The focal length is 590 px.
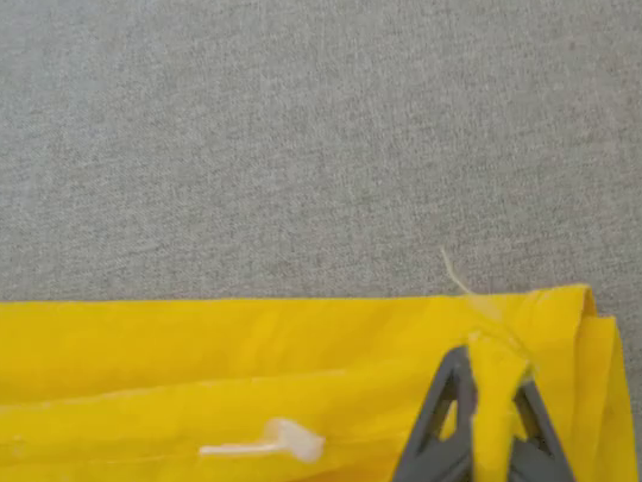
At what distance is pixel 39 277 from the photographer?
0.724 feet

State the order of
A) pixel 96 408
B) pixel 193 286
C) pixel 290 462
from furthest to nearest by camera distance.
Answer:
pixel 193 286 → pixel 96 408 → pixel 290 462

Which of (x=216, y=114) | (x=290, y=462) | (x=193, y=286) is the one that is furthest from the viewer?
(x=216, y=114)

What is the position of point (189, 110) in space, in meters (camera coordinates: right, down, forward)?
(-0.044, -0.045, 0.228)

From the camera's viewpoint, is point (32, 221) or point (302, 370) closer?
point (302, 370)

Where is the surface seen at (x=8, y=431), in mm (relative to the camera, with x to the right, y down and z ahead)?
(-79, 50, 173)

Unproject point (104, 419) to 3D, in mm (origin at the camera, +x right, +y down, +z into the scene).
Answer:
(-54, 46, 166)

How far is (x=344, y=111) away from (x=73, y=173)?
0.100 metres

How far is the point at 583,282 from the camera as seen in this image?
150 mm

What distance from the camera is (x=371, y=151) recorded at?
192 mm

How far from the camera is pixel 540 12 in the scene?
192mm

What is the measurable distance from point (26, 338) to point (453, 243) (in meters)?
0.129

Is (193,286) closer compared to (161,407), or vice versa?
(161,407)

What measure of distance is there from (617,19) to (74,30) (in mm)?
214

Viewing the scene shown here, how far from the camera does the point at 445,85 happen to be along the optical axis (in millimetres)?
192

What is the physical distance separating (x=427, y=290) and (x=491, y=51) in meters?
0.085

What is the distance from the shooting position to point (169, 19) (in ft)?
0.839

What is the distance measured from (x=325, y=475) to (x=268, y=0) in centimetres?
17.6

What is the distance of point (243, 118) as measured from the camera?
0.712 feet

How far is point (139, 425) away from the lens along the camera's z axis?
16.2cm

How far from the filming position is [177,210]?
8.28 inches

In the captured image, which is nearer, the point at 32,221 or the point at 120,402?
the point at 120,402
